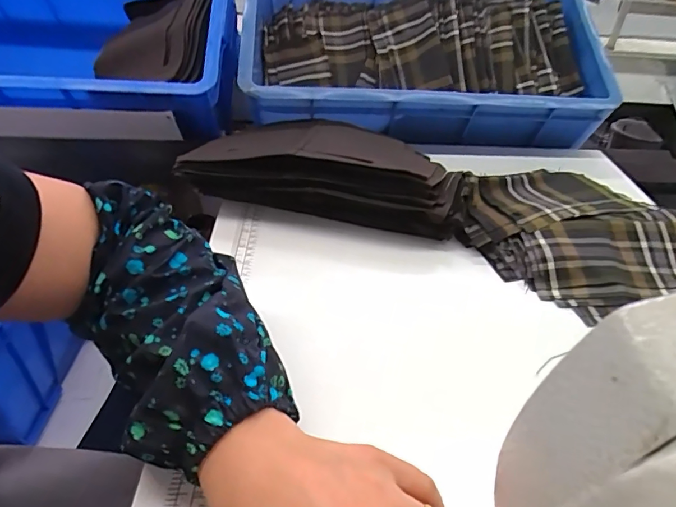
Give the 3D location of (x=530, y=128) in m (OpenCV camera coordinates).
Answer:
(0.287, -0.185, 0.655)

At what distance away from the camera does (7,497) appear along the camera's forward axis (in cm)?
37.3

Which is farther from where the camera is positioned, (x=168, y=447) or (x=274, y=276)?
(x=274, y=276)

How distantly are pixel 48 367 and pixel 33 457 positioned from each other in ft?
0.869

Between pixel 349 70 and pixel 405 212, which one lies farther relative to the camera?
pixel 349 70

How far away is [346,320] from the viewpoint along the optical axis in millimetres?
458

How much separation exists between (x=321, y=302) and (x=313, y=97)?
28.2 centimetres

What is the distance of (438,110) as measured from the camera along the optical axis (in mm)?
625

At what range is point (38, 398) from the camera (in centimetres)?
64.6

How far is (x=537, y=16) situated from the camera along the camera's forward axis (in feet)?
2.334

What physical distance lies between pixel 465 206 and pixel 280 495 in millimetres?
347

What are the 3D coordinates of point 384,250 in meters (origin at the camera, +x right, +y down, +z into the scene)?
(0.049, -0.002, 0.462)

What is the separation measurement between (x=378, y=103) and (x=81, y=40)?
20.50 inches

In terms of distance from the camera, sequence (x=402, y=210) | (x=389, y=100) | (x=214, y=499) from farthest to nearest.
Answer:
(x=389, y=100), (x=402, y=210), (x=214, y=499)

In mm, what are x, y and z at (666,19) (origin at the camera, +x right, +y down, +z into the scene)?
(705, -501, 946)

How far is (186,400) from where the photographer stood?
0.237 m

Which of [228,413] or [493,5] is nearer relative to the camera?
[228,413]

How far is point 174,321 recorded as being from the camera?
283 millimetres

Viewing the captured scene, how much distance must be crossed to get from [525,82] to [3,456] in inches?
30.64

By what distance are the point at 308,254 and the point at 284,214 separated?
6.9cm

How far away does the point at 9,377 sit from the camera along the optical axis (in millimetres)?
589

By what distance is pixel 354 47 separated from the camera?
695mm

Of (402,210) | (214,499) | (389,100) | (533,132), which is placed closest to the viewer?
(214,499)
